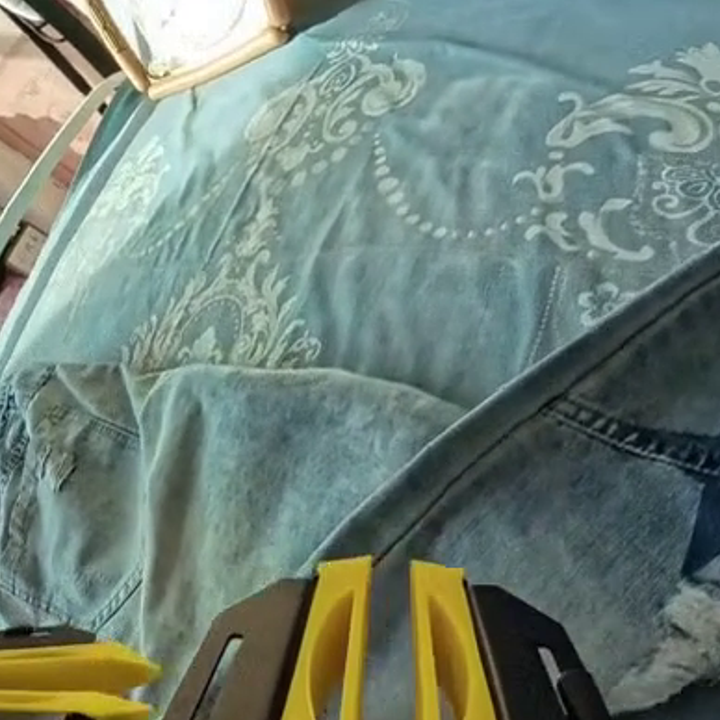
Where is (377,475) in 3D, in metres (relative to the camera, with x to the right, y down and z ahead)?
(0.009, 0.059, 0.268)

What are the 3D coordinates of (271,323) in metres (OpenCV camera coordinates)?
(-0.068, -0.030, 0.421)

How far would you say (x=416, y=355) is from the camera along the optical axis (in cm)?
33.2

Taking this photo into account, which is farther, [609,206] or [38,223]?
[38,223]

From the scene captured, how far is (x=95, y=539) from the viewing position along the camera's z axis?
38.7 centimetres

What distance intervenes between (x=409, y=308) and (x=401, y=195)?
0.117 meters

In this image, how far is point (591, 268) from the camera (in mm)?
303

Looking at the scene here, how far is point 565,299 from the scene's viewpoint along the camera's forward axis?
30.0 centimetres

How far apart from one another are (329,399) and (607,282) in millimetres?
175

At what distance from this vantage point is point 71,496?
407mm

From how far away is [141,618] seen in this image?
1.037ft

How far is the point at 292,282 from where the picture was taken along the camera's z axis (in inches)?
17.10

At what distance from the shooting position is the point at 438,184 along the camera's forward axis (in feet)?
1.337

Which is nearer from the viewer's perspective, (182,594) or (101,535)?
(182,594)

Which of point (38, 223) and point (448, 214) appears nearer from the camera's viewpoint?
point (448, 214)

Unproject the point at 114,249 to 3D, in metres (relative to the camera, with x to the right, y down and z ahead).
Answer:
(-0.321, -0.167, 0.685)

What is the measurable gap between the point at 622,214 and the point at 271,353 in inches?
10.23

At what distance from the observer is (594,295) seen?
291 mm

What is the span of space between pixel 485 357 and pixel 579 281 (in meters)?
0.074

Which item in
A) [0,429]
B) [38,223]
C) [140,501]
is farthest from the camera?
[38,223]

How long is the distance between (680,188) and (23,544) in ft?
1.955

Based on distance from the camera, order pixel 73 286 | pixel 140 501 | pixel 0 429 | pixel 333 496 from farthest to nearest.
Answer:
pixel 73 286 > pixel 0 429 > pixel 140 501 > pixel 333 496

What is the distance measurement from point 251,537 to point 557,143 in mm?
347
